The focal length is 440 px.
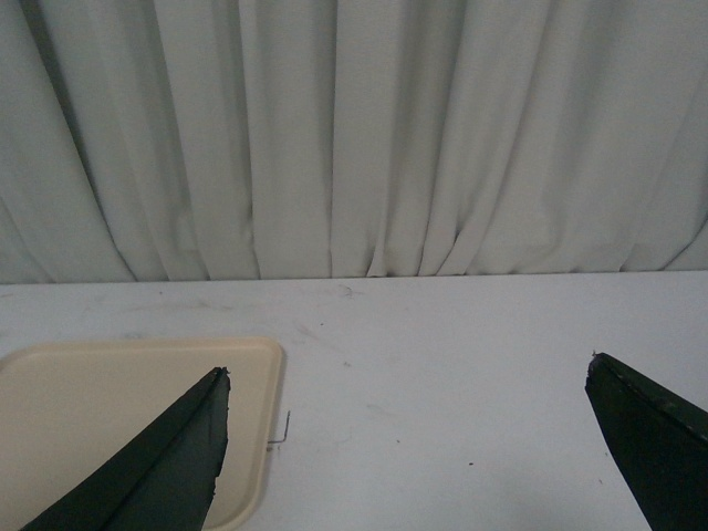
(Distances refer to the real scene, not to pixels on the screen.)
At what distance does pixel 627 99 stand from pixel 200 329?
0.56 metres

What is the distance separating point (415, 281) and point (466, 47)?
30.4 centimetres

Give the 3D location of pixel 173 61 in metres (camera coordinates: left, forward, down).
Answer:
(0.179, 0.433, -0.208)

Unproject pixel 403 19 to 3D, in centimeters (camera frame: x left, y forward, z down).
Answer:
(-4.7, 41.8, -24.1)

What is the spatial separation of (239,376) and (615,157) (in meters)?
0.50

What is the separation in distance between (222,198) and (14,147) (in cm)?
23.2

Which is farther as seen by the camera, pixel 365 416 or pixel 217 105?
pixel 217 105

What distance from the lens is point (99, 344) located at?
19.67 inches

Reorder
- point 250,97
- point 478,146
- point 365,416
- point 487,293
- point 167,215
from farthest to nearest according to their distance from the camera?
point 487,293 → point 167,215 → point 478,146 → point 250,97 → point 365,416

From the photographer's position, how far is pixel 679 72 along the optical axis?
0.46 meters

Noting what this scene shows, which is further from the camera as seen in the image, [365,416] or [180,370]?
[180,370]

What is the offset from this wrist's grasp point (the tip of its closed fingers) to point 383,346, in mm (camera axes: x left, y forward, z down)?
(-25, 407, 65)

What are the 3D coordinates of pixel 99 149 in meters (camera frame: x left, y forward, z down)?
(0.295, 0.505, -0.140)

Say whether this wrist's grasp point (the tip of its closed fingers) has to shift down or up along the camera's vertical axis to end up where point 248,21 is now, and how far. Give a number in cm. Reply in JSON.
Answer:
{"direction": "up", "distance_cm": 26.1}

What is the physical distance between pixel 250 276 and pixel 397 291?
0.677 ft

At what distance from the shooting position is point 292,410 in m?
0.43

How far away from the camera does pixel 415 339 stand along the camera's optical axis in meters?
0.52

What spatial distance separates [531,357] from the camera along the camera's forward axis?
0.49m

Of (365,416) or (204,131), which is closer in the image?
(365,416)

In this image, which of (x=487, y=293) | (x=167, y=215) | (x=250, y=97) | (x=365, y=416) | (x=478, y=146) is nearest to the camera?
(x=365, y=416)

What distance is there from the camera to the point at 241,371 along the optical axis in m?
0.47

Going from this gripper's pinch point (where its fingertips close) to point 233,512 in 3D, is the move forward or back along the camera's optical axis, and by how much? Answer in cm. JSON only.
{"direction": "forward", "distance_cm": 23.6}

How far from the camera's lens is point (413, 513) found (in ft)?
1.11

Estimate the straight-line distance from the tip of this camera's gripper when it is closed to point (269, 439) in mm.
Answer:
336

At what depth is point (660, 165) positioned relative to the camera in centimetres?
52.3

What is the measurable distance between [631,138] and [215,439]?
0.57 meters

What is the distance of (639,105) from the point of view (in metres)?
0.48
